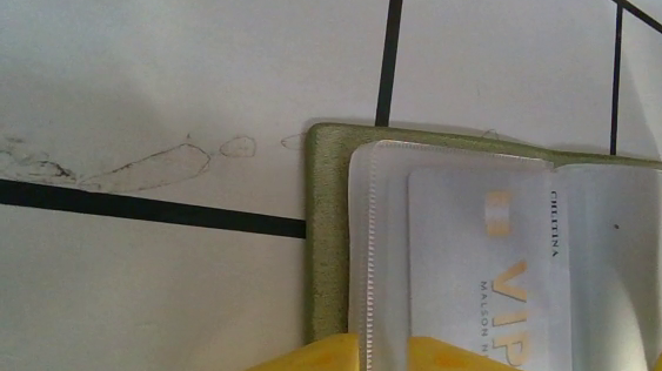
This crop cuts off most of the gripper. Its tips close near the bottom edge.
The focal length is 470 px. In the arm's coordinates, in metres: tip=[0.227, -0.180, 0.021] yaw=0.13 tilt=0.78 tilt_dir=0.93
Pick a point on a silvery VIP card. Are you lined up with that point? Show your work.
Silvery VIP card: at (493, 270)
Spot straight below the gripper: (368, 353)
Gap right in the picture ~ 0.034 m
Gap up in the picture ~ 0.015 m
Picture right, in the arm's axes = (cos(yaw), sin(yaw)) = (cos(0.13), sin(0.13)) = (0.992, 0.130)
Picture up, in the arm's axes = (-sin(yaw), cos(yaw)) = (-0.130, 0.992)
Move = gap right * picture right + gap up * picture up = 0.034 * (0.992, 0.130) + 0.015 * (-0.130, 0.992) = (0.032, 0.019) m
Goal = tip + move = (0.227, -0.180) + (0.032, 0.019) = (0.259, -0.161) m
Length of the move = sqrt(0.032**2 + 0.019**2) = 0.037 m
Lined up (within 0.02 m)? 0.037 >= 0.02, so no
